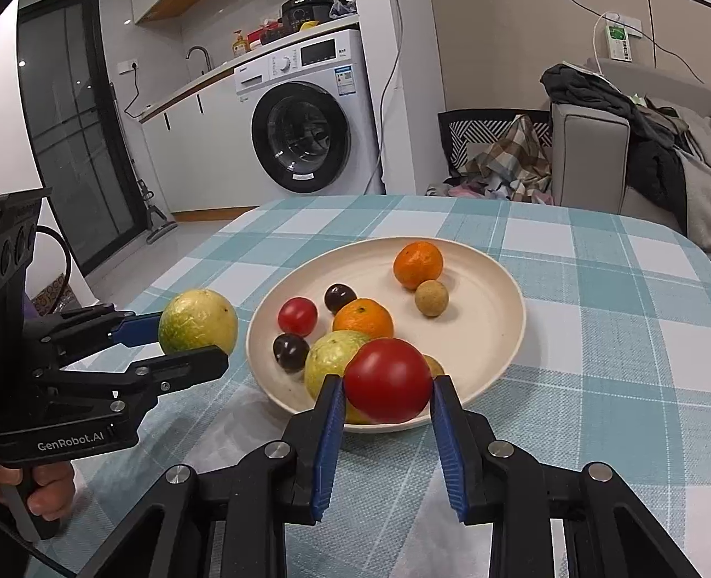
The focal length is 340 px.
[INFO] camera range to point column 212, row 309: 17.2cm
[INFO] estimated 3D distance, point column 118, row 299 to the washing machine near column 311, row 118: 138.1cm
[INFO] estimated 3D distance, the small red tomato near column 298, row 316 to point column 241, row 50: 210.5cm
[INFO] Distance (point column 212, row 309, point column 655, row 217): 99.4cm
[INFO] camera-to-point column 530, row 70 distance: 111.7cm
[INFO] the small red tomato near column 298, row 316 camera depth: 24.4cm
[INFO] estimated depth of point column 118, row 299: 151.3cm
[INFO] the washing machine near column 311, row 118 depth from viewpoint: 145.3cm
